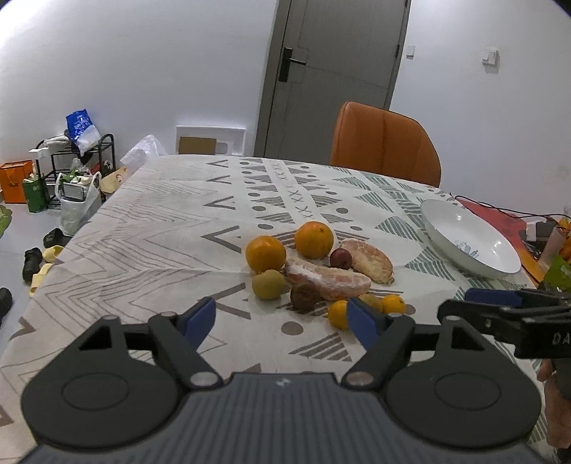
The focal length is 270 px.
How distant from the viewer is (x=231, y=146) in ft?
5.318

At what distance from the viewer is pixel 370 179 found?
1.802 feet

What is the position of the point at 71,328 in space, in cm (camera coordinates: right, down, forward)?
(-16.6, 7.1, 15.0)

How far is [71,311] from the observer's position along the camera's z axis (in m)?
0.163

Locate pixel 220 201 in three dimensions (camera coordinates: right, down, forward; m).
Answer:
(-0.085, -0.050, 0.352)

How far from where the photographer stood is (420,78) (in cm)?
123.6

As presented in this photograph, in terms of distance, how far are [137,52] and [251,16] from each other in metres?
0.741

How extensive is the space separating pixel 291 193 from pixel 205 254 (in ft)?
0.616

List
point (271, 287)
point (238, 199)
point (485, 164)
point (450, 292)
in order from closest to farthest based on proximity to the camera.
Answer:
1. point (271, 287)
2. point (450, 292)
3. point (238, 199)
4. point (485, 164)

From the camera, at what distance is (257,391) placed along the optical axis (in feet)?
0.180

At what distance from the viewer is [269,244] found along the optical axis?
0.244 metres

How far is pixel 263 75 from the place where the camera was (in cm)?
141.1

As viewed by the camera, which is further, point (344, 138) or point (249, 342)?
point (344, 138)

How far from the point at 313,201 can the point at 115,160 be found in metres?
1.735

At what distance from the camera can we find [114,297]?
0.620 feet

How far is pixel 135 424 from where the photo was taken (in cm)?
3.9

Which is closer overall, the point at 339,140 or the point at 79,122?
the point at 339,140

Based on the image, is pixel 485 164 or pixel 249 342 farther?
pixel 485 164

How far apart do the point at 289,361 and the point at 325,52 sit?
1.747 meters

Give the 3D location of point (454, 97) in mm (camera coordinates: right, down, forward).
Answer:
(876, -715, 1002)

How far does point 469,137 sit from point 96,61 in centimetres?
220.7

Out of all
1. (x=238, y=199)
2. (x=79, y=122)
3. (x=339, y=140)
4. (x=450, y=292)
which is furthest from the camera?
(x=79, y=122)

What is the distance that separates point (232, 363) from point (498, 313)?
17.6 centimetres
